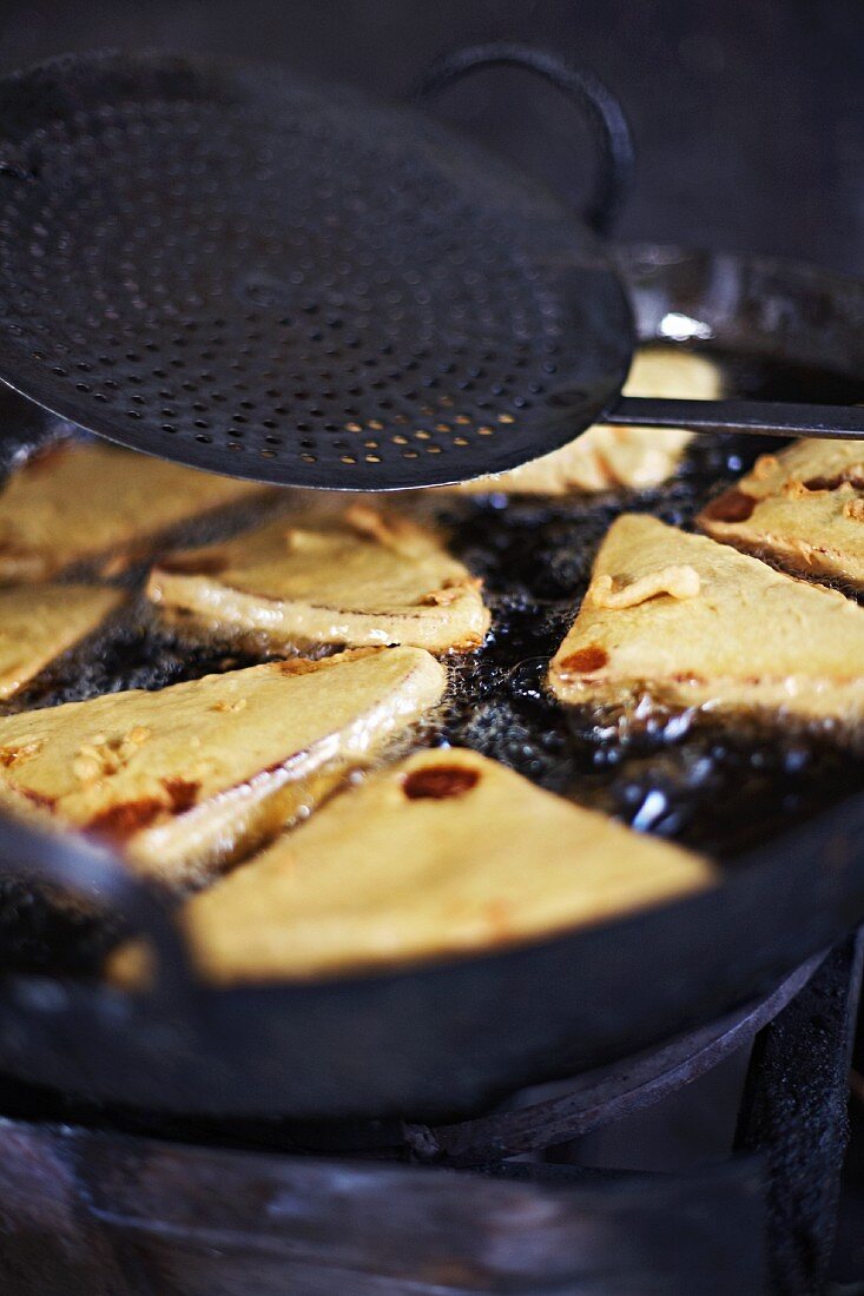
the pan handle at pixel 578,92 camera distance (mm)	599
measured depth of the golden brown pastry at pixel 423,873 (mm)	401
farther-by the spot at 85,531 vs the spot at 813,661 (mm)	108
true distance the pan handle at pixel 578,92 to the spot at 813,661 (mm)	247
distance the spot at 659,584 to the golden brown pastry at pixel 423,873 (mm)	120
